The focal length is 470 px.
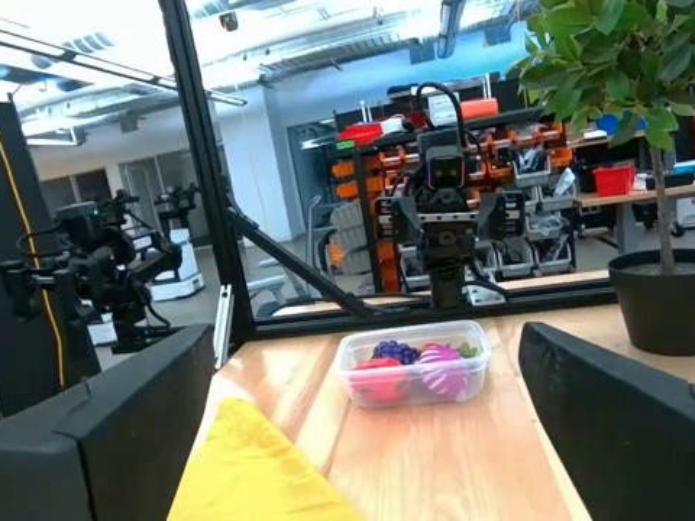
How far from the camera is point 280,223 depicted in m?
4.976

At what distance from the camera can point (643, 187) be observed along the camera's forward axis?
217.5 cm

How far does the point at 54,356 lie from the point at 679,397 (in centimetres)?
279.8

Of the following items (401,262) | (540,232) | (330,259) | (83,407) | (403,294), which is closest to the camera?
(83,407)

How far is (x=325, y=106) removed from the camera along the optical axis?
5.010 m

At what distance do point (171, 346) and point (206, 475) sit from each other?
41.6 cm

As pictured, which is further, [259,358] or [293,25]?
[293,25]

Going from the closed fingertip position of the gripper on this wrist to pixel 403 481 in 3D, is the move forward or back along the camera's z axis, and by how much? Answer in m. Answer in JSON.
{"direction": "forward", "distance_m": 0.291}

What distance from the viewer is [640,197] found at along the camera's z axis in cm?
210.5

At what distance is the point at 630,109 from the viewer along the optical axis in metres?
0.480

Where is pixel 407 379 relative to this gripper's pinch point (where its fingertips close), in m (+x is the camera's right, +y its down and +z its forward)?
(0.059, 0.107, 0.388)

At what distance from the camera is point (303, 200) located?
5027mm

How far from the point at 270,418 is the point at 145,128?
483.5 centimetres

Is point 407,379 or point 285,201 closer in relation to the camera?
point 407,379

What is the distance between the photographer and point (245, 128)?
16.113 feet

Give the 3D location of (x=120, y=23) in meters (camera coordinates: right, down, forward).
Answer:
(-1.955, -2.039, 3.893)

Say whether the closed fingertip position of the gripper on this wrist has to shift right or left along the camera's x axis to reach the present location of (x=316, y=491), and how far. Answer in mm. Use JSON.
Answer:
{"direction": "left", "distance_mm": 30}

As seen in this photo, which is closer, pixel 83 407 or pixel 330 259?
pixel 83 407

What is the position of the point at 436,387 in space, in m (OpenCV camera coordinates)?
(0.093, 0.134, 0.500)

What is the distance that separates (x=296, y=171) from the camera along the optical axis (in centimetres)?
499.8

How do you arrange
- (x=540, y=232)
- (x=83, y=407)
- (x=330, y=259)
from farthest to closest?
(x=330, y=259), (x=540, y=232), (x=83, y=407)

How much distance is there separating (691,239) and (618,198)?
1.886 m

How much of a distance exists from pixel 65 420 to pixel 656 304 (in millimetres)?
590

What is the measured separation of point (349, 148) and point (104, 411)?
8.556 ft

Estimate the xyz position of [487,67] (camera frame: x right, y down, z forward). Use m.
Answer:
(1.447, -2.016, 4.972)

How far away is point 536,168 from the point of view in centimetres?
214.2

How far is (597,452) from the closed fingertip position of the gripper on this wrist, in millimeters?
50
